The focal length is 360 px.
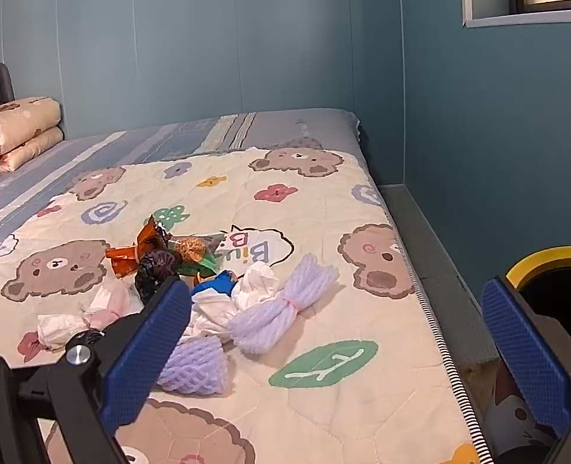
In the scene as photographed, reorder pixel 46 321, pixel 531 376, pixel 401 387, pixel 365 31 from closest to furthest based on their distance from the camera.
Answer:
1. pixel 531 376
2. pixel 401 387
3. pixel 46 321
4. pixel 365 31

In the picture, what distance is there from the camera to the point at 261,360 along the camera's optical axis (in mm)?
353

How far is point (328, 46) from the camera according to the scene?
5.435ft

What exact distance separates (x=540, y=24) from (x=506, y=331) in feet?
2.467

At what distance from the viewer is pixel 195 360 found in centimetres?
32.6

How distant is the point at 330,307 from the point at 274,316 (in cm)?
7.2

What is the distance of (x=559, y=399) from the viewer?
0.196 ft

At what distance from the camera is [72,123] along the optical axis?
194.5 centimetres

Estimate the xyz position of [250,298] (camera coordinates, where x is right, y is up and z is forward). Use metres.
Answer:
(-0.041, -0.075, 0.403)

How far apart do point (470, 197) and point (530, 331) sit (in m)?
1.121

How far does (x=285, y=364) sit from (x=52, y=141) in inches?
84.43

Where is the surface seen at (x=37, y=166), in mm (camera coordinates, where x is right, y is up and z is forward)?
(-1219, 252, 1435)

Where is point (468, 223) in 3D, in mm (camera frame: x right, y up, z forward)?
(604, 13, 1094)

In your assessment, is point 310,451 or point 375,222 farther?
point 375,222

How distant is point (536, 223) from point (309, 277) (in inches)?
23.16

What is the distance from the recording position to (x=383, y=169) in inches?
76.93

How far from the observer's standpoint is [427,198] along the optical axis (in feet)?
5.031

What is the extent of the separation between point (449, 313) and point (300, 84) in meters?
1.333

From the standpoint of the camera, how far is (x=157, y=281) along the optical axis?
0.456m

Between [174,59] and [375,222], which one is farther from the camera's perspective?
[174,59]

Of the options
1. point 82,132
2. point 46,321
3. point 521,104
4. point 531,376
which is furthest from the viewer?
point 82,132

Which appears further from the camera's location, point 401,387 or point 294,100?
point 294,100

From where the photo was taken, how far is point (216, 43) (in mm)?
1688
